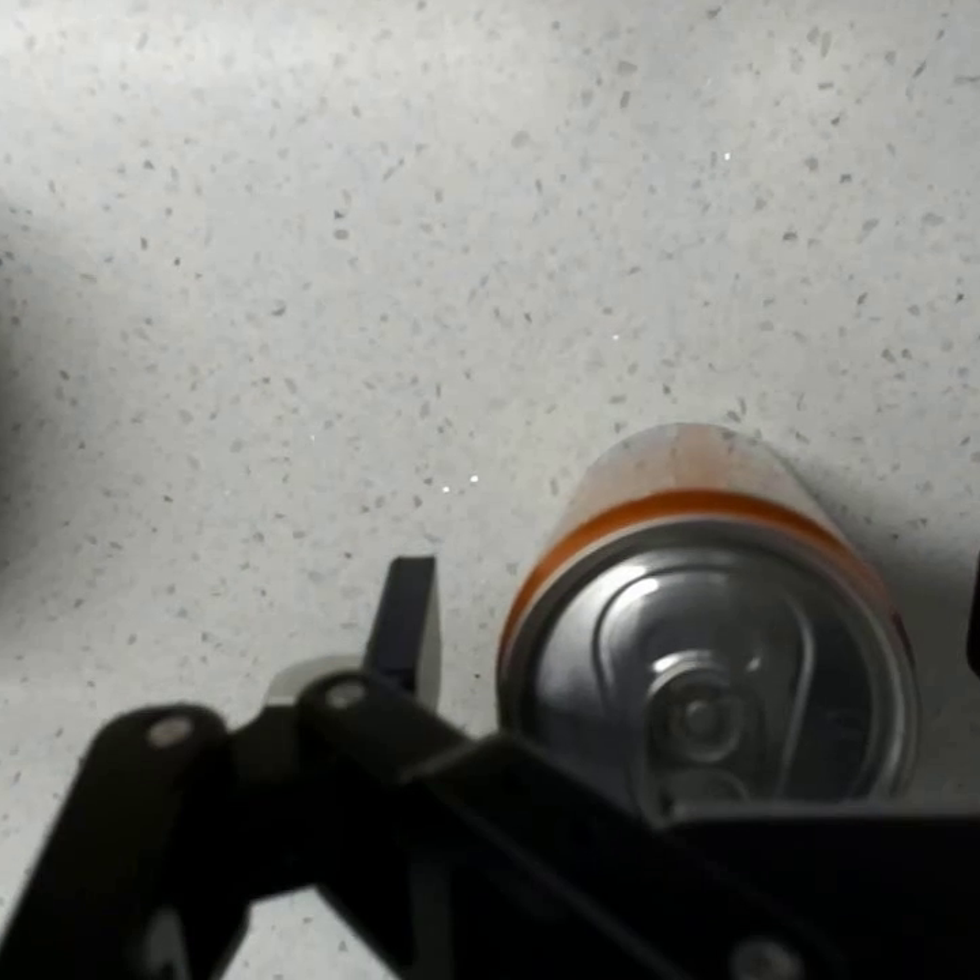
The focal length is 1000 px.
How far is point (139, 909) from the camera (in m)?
0.084
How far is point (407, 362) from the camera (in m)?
0.239
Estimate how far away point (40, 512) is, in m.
0.256
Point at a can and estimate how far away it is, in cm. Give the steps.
Pixel: (707, 671)
Edge pixels: (500, 640), (889, 598)
Size in pixels = √((889 − 500)² + (640 − 598)²) = 391 px
Actual size ≈ 5.6 cm
Distance from the camera = focal length × actual size ÷ size in pixels = 1000 × 5.6 ÷ 391 = 14.3 cm
